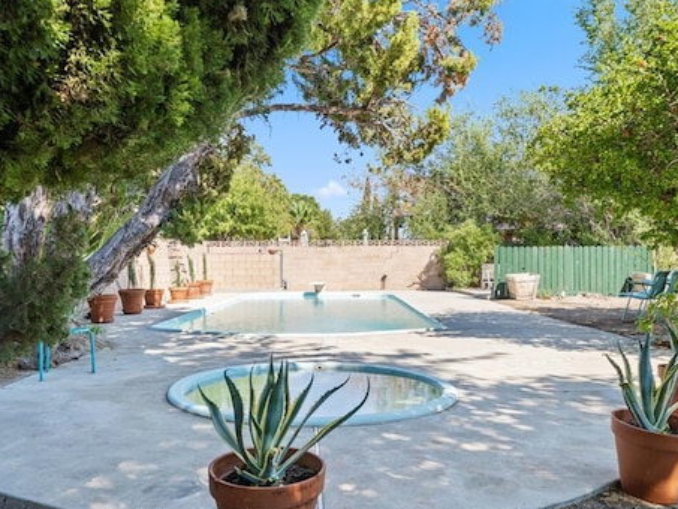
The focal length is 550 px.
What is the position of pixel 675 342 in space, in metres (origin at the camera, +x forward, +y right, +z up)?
(3.77, 2.31, -0.60)

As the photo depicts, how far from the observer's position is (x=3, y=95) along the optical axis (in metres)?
1.94

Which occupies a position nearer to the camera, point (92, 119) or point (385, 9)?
point (92, 119)

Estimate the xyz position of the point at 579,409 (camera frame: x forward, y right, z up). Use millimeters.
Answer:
(4555, 2002, -1287)

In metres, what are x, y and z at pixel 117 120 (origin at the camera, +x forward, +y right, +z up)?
(2.17, -0.86, 0.52)

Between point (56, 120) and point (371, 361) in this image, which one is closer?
point (56, 120)

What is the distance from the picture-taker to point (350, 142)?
10388 millimetres

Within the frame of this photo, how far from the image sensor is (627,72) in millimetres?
7868

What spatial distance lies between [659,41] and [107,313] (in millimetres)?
10203

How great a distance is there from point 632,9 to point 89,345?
19.0 meters

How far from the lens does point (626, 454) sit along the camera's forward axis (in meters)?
2.93

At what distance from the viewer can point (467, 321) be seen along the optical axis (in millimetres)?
11087

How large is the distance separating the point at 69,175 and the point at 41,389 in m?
3.94

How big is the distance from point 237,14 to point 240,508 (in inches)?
83.3

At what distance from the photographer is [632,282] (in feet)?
36.1

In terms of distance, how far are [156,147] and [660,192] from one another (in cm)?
690

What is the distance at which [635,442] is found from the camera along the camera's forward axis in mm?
2881

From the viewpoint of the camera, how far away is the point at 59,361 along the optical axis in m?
7.01

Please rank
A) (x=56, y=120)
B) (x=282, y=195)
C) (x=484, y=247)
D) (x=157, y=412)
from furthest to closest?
(x=282, y=195) → (x=484, y=247) → (x=157, y=412) → (x=56, y=120)

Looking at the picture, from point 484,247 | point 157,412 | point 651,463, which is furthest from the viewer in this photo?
point 484,247

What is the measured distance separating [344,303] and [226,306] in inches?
149

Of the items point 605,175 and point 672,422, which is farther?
point 605,175

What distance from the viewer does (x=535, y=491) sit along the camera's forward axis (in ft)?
9.55
